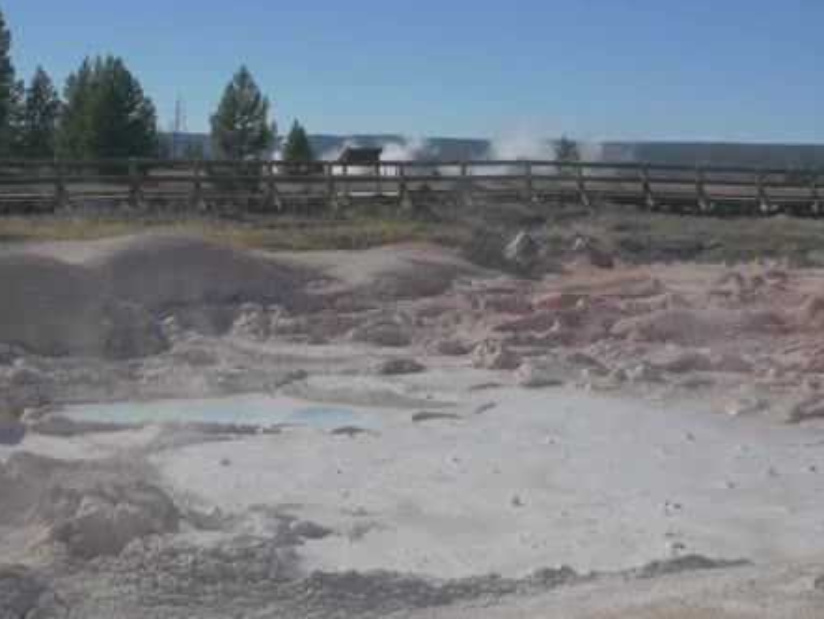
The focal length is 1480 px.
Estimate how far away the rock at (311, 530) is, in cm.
868.0
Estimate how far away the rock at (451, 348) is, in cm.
1536.7
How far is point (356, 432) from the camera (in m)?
11.73
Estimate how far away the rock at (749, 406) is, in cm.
1265.6
